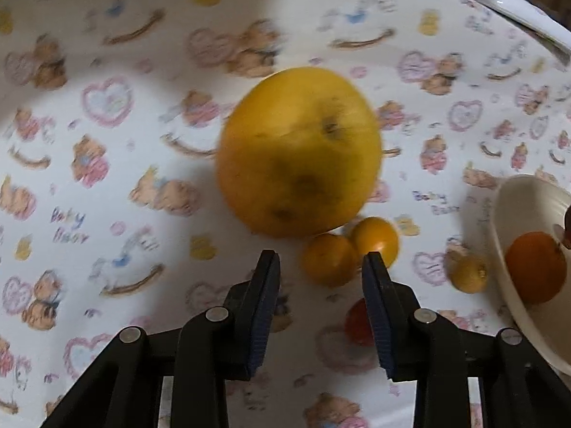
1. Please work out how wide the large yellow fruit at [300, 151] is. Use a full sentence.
The large yellow fruit at [300, 151] measures 3.2 inches across.
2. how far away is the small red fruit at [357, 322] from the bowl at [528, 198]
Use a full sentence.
The bowl and the small red fruit at [357, 322] are 8.0 inches apart.
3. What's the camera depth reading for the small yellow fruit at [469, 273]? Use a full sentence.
The small yellow fruit at [469, 273] lies at roughly 6.1 inches from the camera.
